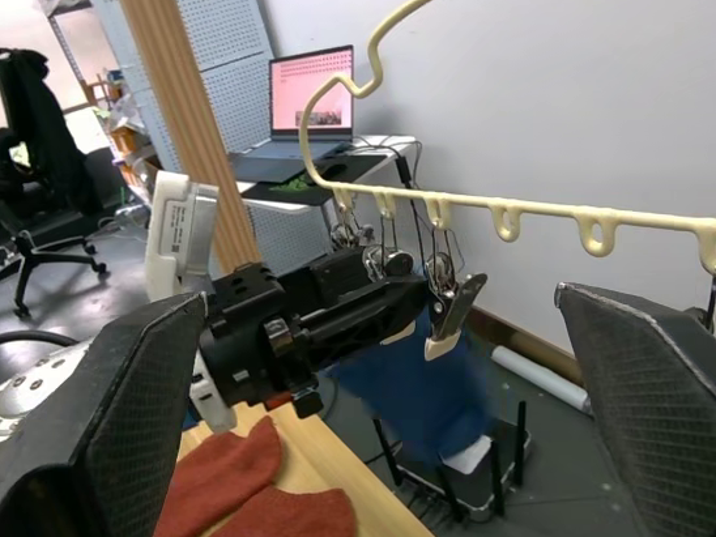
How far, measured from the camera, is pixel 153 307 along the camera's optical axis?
9.0cm

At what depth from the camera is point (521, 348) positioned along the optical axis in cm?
145.5

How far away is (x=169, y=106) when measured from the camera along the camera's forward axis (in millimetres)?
466

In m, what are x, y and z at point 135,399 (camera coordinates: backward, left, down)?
(-0.070, 0.031, 0.018)

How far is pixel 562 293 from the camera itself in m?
0.109

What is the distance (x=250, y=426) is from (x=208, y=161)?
0.258 m

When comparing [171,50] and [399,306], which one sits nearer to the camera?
[399,306]

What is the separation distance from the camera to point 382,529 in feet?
1.229

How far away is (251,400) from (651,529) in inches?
7.00

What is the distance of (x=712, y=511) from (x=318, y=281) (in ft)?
0.639

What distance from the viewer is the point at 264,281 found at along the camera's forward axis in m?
0.226

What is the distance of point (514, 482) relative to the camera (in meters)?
1.154

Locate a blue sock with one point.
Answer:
(426, 391)

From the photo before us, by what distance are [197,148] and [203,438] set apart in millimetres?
276

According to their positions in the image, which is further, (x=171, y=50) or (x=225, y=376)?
(x=171, y=50)

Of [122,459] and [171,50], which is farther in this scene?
[171,50]

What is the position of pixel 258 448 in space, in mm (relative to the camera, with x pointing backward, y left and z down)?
(-442, 86, 155)

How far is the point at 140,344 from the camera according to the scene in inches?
2.91
